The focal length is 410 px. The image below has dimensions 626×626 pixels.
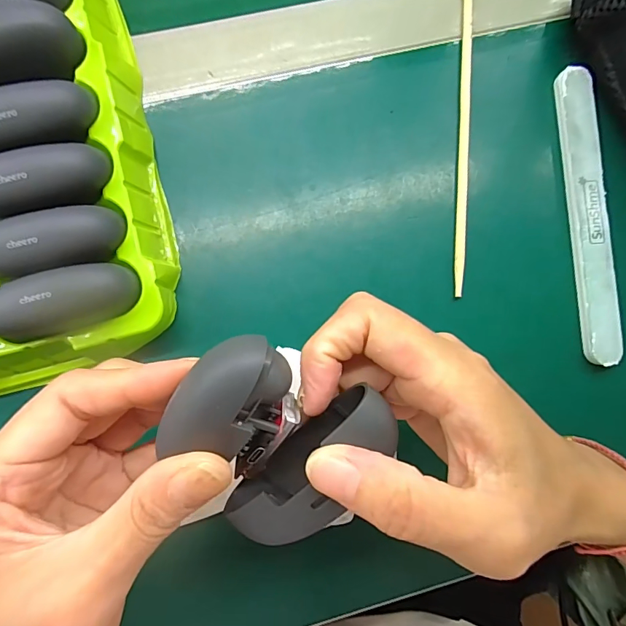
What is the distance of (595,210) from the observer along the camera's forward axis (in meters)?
0.237

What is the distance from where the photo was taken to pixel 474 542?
0.117 m

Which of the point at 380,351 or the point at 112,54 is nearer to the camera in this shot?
the point at 380,351

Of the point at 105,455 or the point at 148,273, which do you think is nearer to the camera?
the point at 105,455

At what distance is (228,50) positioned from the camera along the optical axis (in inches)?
9.17

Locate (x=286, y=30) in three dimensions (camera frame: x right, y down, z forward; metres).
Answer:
(-0.015, -0.165, 0.238)

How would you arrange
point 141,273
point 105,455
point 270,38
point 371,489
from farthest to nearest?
point 270,38 → point 141,273 → point 105,455 → point 371,489

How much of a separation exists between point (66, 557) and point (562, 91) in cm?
32.4

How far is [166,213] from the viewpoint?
22.6 centimetres

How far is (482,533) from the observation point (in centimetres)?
11.7

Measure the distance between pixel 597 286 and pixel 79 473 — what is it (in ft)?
0.896

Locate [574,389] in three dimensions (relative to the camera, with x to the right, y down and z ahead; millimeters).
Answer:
(154, 45, 242)

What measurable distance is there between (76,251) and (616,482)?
0.815 feet

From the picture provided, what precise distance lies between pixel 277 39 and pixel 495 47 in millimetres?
132

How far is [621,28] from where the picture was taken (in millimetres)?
216

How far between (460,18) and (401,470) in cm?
26.1

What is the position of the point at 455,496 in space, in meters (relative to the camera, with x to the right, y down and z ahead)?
(0.042, 0.054, 0.122)

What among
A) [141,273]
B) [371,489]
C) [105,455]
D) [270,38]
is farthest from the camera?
[270,38]

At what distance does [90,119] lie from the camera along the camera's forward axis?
0.200m

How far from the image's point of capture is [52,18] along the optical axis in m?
0.195

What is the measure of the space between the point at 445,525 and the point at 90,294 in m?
0.166

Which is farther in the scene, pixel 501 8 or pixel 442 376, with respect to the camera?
pixel 501 8

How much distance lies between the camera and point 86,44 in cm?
20.4
